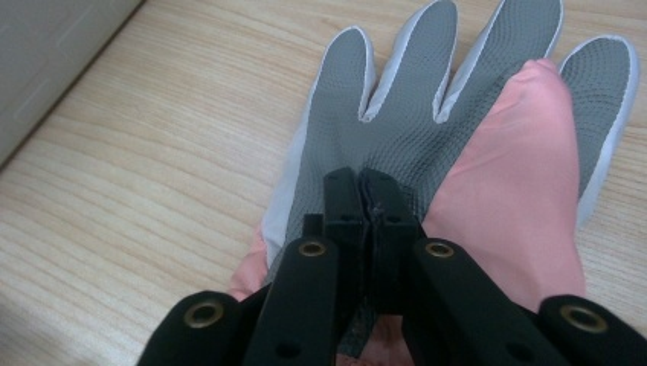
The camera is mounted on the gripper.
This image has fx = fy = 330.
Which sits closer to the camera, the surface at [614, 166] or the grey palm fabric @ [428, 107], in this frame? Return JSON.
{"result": "grey palm fabric @ [428, 107]"}
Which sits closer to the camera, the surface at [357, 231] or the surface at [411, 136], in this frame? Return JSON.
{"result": "surface at [357, 231]"}
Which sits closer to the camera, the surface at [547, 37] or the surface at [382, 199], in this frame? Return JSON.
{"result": "surface at [382, 199]"}
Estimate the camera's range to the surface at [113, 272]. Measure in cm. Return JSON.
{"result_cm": 13.2}
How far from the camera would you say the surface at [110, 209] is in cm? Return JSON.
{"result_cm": 14.4}
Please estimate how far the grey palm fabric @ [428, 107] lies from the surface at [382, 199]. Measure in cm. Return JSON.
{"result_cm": 4.1}
